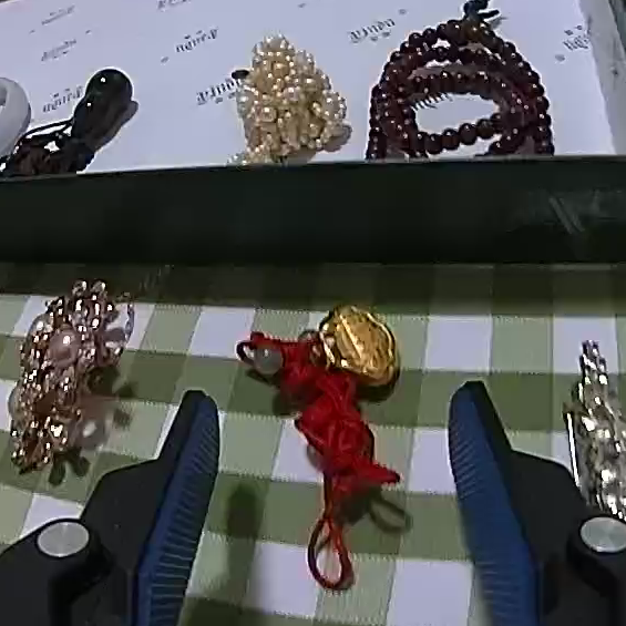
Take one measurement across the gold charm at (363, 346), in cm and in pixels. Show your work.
Actual span: about 2.0 cm
Endpoints: (323, 320), (399, 369)
Span in the image = sqrt((399 - 323)^2 + (369 - 320)^2) = 90 px
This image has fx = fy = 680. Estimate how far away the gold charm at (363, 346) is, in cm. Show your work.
Distance from the camera = focal length * actual span / span in the image = 680 * 2.0 / 90 = 15.1 cm
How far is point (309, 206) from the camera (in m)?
0.15
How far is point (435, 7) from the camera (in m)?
0.24
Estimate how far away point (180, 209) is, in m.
0.16
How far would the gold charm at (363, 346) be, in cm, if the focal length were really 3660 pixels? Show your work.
Distance from the camera = focal length * actual span / span in the image = 3660 * 2.0 / 90 = 81.3 cm
